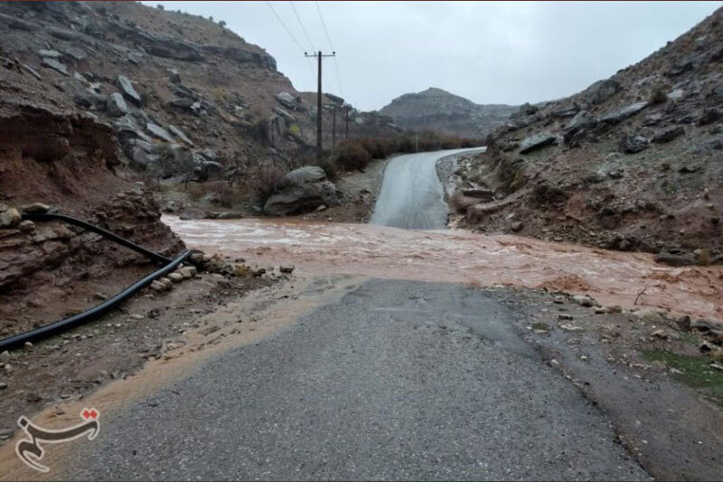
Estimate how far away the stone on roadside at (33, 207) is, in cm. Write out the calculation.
Endpoints: (19, 208), (50, 207)
Real span ~ 35.0 cm
Span in pixels = sqrt((50 - 19)**2 + (208 - 207)**2) = 31 px
Focal length ~ 470 px
Depth = focal length * real span / span in pixels = 470 * 35.0 / 31 = 530.6 cm
